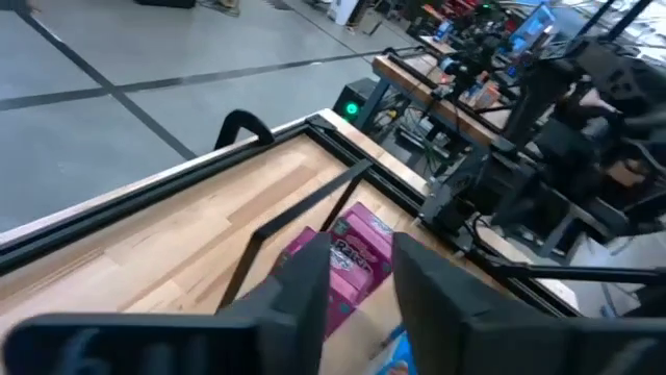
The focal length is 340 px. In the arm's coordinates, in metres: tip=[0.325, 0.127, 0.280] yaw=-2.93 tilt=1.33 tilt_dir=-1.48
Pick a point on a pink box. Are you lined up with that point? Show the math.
Pink box: at (361, 234)
Where the gripper would land if it went straight down: below the picture
Gap right in the picture ≈ 0.077 m
Gap up in the picture ≈ 0.163 m
Picture right, in the arm's axes = (cos(yaw), sin(yaw)) = (cos(-2.93), sin(-2.93)) = (-0.978, -0.210)
Picture up, in the arm's axes = (-sin(yaw), cos(yaw)) = (0.210, -0.978)
Move = gap right × picture right + gap up × picture up = 0.077 × (-0.978, -0.210) + 0.163 × (0.210, -0.978) = (-0.041, -0.176) m
Target = tip + move = (0.325, 0.127) + (-0.041, -0.176) = (0.284, -0.049) m
Length of the move = √((-0.041)² + (-0.176)²) = 0.181 m
Lined up (within 0.02 m)? 0.181 ≥ 0.02, so no
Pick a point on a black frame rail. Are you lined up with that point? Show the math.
Black frame rail: at (31, 246)
Where the gripper would land if it went straight down: below the picture
Gap right in the picture ≈ -0.212 m
Gap up in the picture ≈ 0.158 m
Picture right, in the arm's axes = (cos(yaw), sin(yaw)) = (cos(-2.93), sin(-2.93)) = (-0.978, -0.210)
Picture up, in the arm's axes = (-sin(yaw), cos(yaw)) = (0.210, -0.978)
Move = gap right × picture right + gap up × picture up = -0.212 × (-0.978, -0.210) + 0.158 × (0.210, -0.978) = (0.241, -0.110) m
Target = tip + move = (0.325, 0.127) + (0.241, -0.110) = (0.566, 0.017) m
Length of the move = √(0.241² + (-0.110)²) = 0.265 m
Lined up (within 0.02 m)? 0.265 ≥ 0.02, so no
